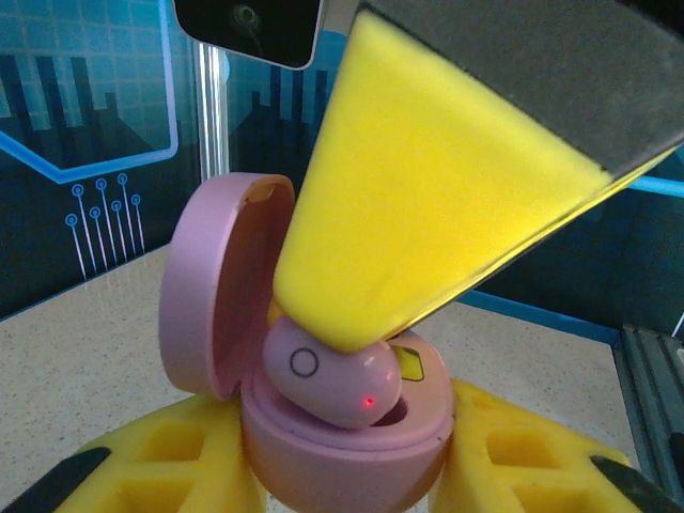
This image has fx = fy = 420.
Q1. How far away from the viewer does the case at pixel (342,449) sit? A rough figure will do.
A1. approx. 6cm

Q2. Give an estimate of the distance between the case at pixel (342,449) and the lid at pixel (208,289). A rough figure will do.
A2. approx. 3cm

Q3. How far does the camera sit from the earbud at pixel (331,379)? A rough figure will do.
A3. approx. 6cm

Q4. What is the distance between the spot at pixel (67,36) and the earbud at pixel (331,379), measured point to point? A rough figure will do.
A4. approx. 65cm

Q5. Which is farther away in this picture, the spot at pixel (665,360) or the lid at pixel (208,289)?
A5. the spot at pixel (665,360)

